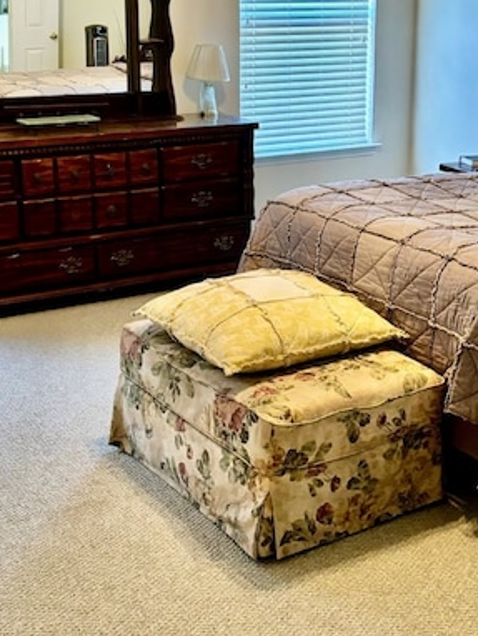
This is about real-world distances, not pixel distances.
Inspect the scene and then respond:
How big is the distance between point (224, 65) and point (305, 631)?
3.41 m

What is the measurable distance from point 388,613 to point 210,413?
0.73m

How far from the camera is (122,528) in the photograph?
308cm

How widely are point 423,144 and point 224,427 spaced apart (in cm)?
380

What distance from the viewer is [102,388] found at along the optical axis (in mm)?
4072

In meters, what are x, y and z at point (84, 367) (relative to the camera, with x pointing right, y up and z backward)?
(-0.62, -0.19, -4.28)

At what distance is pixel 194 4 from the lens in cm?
540

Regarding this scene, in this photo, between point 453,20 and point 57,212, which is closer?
point 57,212

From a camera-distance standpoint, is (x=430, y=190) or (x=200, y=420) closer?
(x=200, y=420)

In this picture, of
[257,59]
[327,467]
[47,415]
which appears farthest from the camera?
[257,59]

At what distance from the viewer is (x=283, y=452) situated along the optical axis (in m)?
2.79

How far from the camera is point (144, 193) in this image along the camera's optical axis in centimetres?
498

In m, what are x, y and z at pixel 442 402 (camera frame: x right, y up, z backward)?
(0.59, -0.24, -3.03)

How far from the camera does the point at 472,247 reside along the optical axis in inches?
123

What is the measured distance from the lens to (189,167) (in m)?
5.06

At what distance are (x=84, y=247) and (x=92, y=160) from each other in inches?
15.9

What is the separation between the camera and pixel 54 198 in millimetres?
4757

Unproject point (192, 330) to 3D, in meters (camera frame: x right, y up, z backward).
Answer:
(-0.13, -0.03, -3.10)

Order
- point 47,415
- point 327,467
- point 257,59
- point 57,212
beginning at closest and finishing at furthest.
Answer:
point 327,467 → point 47,415 → point 57,212 → point 257,59

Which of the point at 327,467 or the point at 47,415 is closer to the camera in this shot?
the point at 327,467

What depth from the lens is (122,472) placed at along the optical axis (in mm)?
3412

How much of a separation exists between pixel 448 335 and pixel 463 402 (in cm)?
20

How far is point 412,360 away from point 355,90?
10.9 ft
